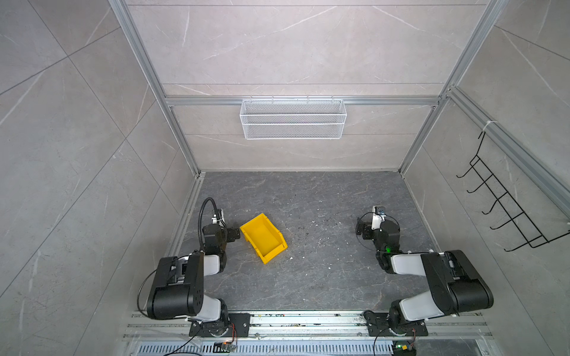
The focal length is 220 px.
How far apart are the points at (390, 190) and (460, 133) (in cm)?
39.4
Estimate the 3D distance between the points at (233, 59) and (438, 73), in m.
0.818
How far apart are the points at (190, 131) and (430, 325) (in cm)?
129.1
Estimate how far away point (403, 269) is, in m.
0.636
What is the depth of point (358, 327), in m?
0.761
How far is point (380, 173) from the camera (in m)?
1.236
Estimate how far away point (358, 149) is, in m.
1.166
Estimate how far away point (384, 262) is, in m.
0.705
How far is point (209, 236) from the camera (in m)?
0.710
